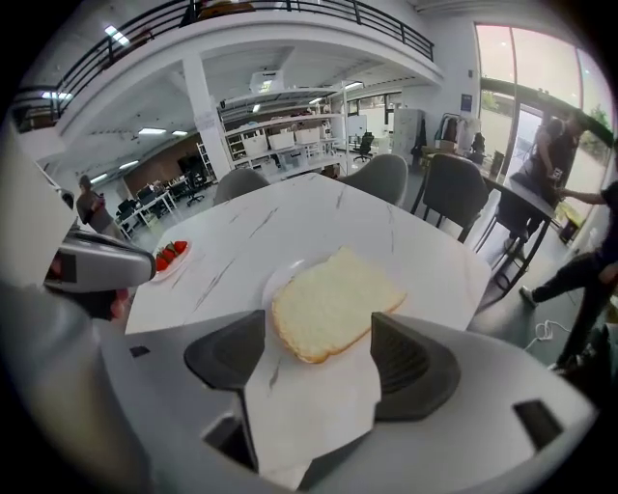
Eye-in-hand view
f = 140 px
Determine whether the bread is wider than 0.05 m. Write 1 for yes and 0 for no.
1

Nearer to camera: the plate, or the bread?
The bread

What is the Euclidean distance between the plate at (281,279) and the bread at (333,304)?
0.087 m

